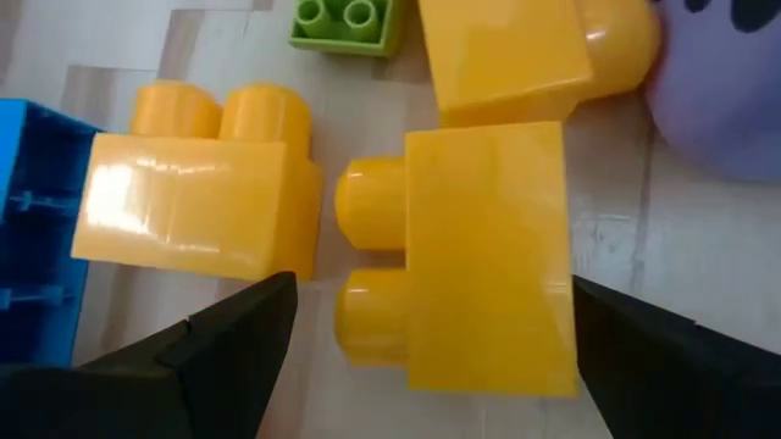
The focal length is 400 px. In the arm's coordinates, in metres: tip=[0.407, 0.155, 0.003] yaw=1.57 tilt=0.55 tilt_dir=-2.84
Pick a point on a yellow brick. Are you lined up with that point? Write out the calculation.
Yellow brick: pixel (476, 261)
Where the gripper would land: (429, 287)
Gap right in the picture ≈ 0.012 m
Gap up in the picture ≈ 0.006 m
Picture right, in the arm's axes = (cos(yaw), sin(yaw)) = (cos(1.57), sin(1.57)) = (0.001, 1.000)
Picture up, in the arm's axes = (-sin(yaw), cos(yaw)) = (-1.000, 0.001)
Move = gap right × picture right + gap up × picture up = 0.012 × (0.001, 1.000) + 0.006 × (-1.000, 0.001) = (-0.006, 0.012) m
Goal = tip + move = (0.407, 0.155) + (-0.006, 0.012) = (0.401, 0.167) m
Length of the move = √((-0.006)² + 0.012²) = 0.013 m
Lined up (within 0.02 m)? 0.013 < 0.02, so yes
